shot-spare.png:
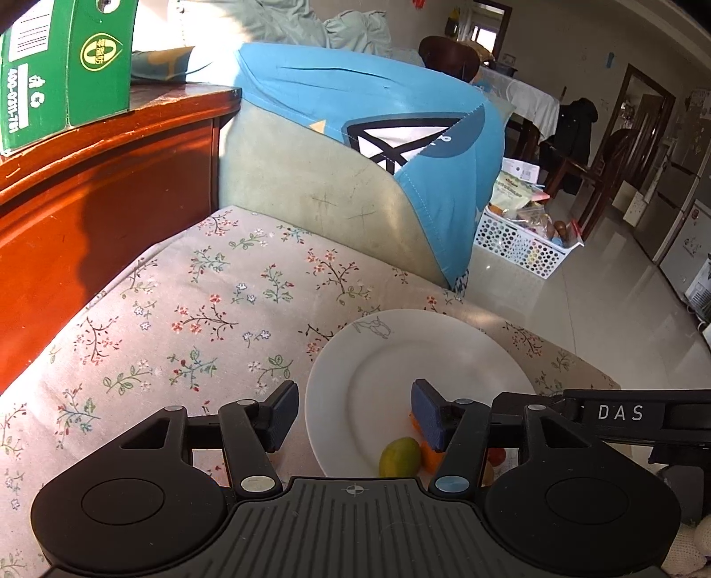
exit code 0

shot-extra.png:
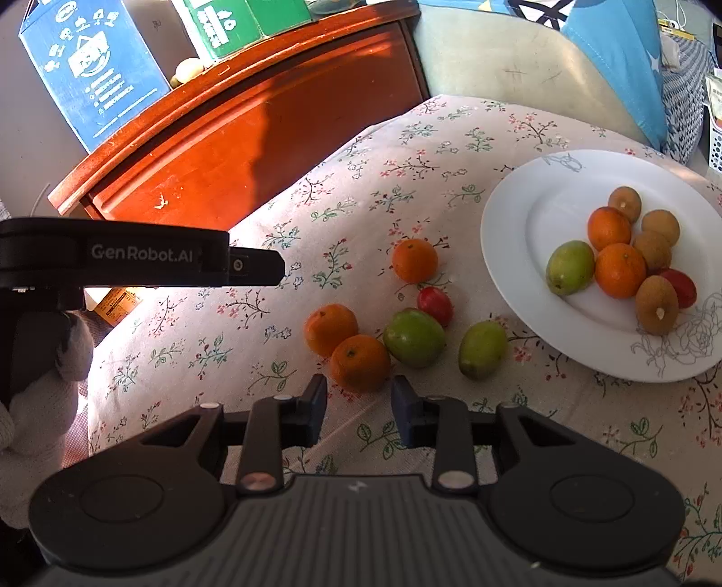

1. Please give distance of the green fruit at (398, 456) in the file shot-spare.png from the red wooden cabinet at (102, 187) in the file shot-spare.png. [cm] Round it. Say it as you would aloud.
Thirty-three centimetres
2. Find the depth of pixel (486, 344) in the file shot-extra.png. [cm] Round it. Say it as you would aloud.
Sixteen centimetres
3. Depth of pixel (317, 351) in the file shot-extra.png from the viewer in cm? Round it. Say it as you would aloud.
Twenty centimetres
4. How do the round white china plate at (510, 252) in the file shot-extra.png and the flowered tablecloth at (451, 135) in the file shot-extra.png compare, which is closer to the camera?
The round white china plate
